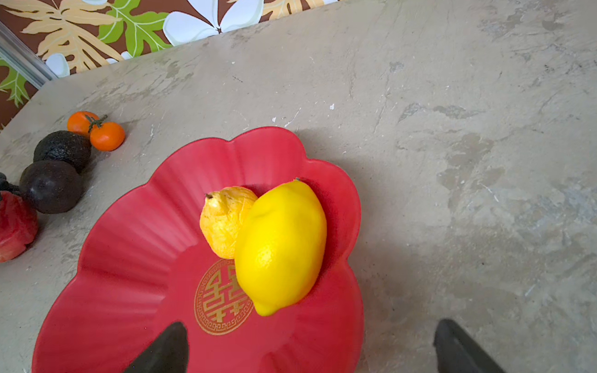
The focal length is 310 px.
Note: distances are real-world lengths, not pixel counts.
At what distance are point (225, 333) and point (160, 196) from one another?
5.35 inches

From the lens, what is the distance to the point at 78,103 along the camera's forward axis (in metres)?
0.584

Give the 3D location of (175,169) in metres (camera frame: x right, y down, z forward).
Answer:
(-0.120, -0.016, 0.307)

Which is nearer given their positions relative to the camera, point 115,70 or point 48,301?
point 48,301

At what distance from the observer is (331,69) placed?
0.379 metres

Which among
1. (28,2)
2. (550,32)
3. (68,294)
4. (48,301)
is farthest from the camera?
(28,2)

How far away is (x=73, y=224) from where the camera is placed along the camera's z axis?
15.43 inches

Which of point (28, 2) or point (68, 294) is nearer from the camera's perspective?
point (68, 294)

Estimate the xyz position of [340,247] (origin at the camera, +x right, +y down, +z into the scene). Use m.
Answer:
(0.028, 0.037, 0.208)

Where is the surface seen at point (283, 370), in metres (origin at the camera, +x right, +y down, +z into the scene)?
(-0.009, 0.110, 0.208)

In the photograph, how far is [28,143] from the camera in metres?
0.564

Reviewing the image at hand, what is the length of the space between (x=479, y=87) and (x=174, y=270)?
0.332 meters

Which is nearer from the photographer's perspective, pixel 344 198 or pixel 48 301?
pixel 344 198

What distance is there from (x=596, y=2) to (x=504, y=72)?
126 mm

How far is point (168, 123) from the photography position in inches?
17.38

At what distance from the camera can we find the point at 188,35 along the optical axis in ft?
1.985

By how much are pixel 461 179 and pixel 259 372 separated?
7.98 inches

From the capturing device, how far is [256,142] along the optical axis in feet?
0.938

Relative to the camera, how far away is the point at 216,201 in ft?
0.791

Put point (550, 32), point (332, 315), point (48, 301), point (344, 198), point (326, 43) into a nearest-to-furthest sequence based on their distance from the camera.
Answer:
1. point (332, 315)
2. point (344, 198)
3. point (550, 32)
4. point (48, 301)
5. point (326, 43)

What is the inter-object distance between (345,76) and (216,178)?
0.619 feet

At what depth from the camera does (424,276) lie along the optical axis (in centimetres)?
22.0

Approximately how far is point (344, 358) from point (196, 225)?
19.6 centimetres
